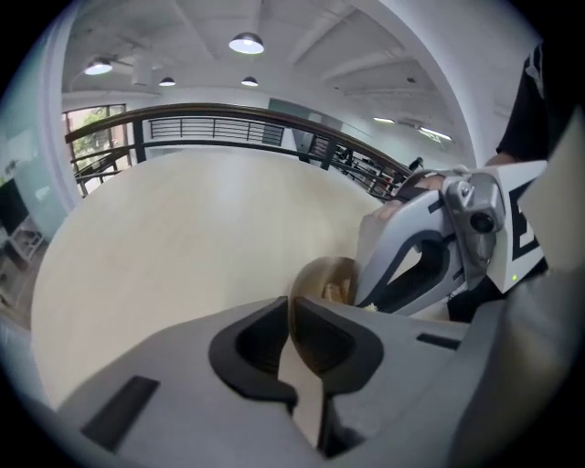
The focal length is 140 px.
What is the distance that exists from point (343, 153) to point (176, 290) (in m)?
6.02

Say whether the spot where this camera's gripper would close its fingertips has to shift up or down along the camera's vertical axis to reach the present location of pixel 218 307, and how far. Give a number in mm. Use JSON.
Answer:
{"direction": "down", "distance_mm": 26}

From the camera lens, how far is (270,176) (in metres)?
0.41

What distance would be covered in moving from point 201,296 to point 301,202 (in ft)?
0.91

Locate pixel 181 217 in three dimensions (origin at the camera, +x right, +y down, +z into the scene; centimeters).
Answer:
(-18.6, -2.2, 19.8)

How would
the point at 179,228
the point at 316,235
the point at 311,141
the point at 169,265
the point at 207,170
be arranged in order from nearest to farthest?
1. the point at 169,265
2. the point at 179,228
3. the point at 316,235
4. the point at 207,170
5. the point at 311,141

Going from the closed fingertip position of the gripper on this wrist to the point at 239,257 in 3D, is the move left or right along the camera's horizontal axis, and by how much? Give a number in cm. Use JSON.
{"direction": "left", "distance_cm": 7.5}

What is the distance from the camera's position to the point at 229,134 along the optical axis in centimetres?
487.5

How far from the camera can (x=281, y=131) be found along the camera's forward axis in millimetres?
5181

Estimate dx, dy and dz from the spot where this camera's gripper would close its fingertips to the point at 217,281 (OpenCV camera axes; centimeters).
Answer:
(-9.2, 0.6, 3.0)

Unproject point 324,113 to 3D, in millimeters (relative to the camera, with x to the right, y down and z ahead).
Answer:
(1483, -5207, 4974)

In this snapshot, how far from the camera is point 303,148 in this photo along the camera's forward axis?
6.06m

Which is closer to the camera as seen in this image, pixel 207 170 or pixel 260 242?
pixel 260 242

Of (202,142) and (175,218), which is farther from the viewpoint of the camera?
(202,142)

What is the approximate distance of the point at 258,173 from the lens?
41.5cm

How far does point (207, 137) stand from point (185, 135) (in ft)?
3.26

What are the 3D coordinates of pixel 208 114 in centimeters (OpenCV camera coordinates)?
(-47.7, -67.3, 58.6)

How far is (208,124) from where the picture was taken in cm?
426.5

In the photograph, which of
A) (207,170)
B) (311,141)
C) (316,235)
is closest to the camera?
(316,235)

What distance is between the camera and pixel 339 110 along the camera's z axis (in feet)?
16.01

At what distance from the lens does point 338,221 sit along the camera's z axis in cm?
30.6

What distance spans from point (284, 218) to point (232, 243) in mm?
111

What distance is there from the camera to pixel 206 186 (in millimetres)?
286

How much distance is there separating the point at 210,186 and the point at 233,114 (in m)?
0.68

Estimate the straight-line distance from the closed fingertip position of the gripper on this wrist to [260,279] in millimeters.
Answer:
65

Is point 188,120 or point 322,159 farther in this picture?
point 188,120

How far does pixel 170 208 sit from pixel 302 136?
6912mm
